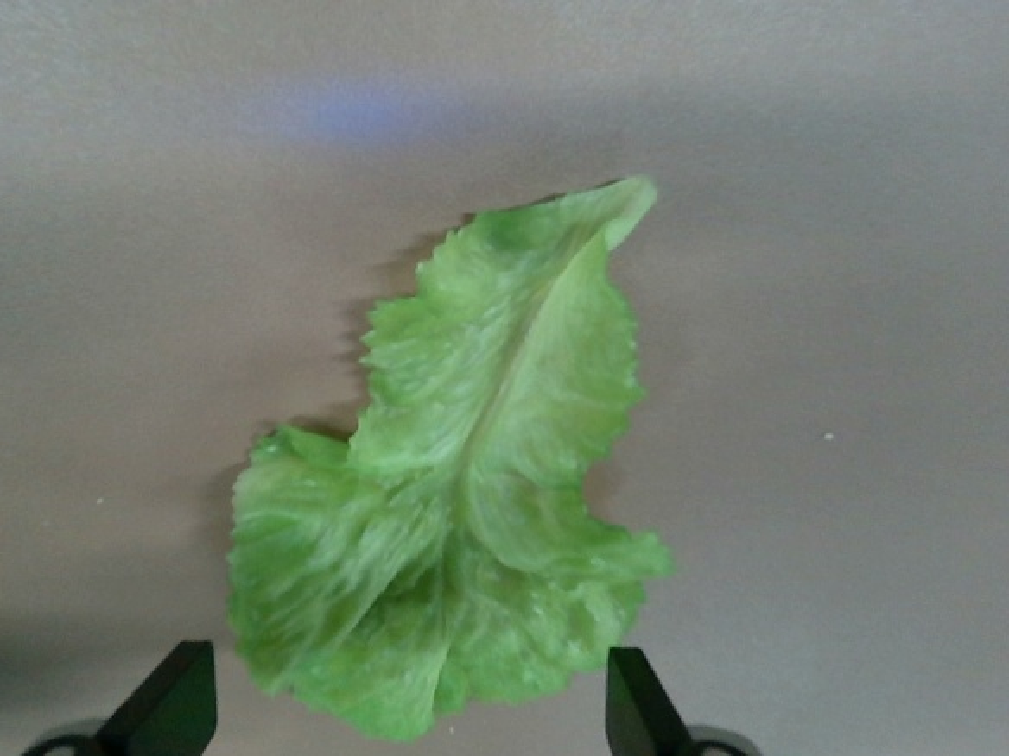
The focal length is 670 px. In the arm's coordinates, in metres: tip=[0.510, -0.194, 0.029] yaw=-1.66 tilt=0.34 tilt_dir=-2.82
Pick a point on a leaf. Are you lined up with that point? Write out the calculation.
Leaf: pixel (424, 565)
Where the gripper would land: (408, 597)
Error right in the picture ≈ 0.005 m
Error up in the picture ≈ 0.010 m
Picture right, in the arm's axes = (cos(yaw), sin(yaw)) = (cos(-1.66), sin(-1.66)) = (-0.089, -0.996)
Picture up, in the arm's axes = (-sin(yaw), cos(yaw)) = (0.996, -0.089)
Move = error right · picture right + error up · picture up = 0.005 · (-0.089, -0.996) + 0.010 · (0.996, -0.089) = (0.010, -0.006) m
Target = tip + move = (0.510, -0.194) + (0.010, -0.006) = (0.520, -0.200) m
Length of the move = √(0.010² + (-0.006)²) = 0.012 m
Lined up (within 0.02 m)? 0.012 < 0.02, so yes
